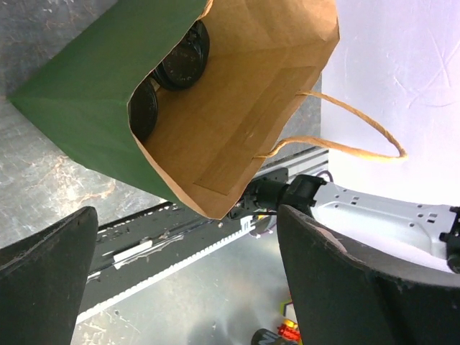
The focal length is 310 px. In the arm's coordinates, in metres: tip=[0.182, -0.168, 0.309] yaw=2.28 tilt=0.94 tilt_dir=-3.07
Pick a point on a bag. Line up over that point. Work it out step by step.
Bag: pixel (194, 165)
Spot straight below the gripper: (31, 156)
Gap right in the picture ≈ 0.089 m
Gap up in the picture ≈ 0.003 m
Picture right, in the arm's axes = (cos(yaw), sin(yaw)) = (cos(2.28), sin(2.28)) = (-0.651, 0.759)
Picture up, in the arm's axes = (-sin(yaw), cos(yaw)) = (-0.759, -0.651)
Move = gap right × picture right + gap up × picture up = 0.089 × (-0.651, 0.759) + 0.003 × (-0.759, -0.651) = (-0.060, 0.066) m
Target = tip + move = (0.182, -0.168) + (-0.060, 0.066) = (0.122, -0.102) m
Length of the move = √((-0.060)² + 0.066²) = 0.089 m
Lined up already (within 0.02 m)? 0.089 ≥ 0.02, so no
